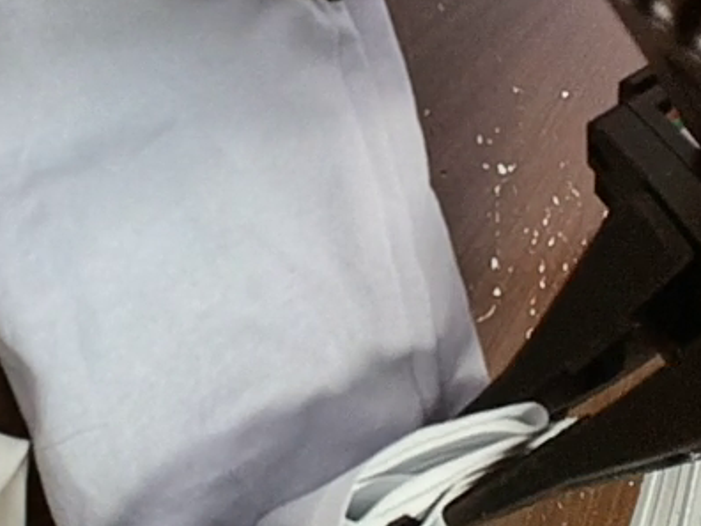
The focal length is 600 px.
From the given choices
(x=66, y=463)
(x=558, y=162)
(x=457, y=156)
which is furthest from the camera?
(x=558, y=162)

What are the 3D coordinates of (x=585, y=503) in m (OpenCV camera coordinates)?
(0.097, 0.097, 0.218)

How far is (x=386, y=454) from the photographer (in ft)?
0.33

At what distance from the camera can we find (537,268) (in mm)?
221

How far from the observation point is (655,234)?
103 millimetres

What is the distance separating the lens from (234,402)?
0.361 feet

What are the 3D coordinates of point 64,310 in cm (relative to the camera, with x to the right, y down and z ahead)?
(-4.7, 0.8, 9.0)

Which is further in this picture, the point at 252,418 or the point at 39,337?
the point at 252,418

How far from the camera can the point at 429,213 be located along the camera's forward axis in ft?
0.53

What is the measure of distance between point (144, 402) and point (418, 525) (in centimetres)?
5.9

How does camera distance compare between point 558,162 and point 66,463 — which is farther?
point 558,162

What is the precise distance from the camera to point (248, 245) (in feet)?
0.39

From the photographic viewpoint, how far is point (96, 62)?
0.335ft

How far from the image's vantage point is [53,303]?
8.8 cm

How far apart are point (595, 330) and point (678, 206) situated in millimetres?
29

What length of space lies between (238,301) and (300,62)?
6.2cm

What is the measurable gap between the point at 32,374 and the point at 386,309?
0.09 m

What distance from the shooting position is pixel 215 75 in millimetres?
122

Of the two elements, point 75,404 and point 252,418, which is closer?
point 75,404

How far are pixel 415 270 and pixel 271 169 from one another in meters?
0.05

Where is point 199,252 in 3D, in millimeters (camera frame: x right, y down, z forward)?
(-29, -2, 112)

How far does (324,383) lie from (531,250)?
12.3 centimetres

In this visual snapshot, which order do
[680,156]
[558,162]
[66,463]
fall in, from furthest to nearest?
[558,162], [680,156], [66,463]
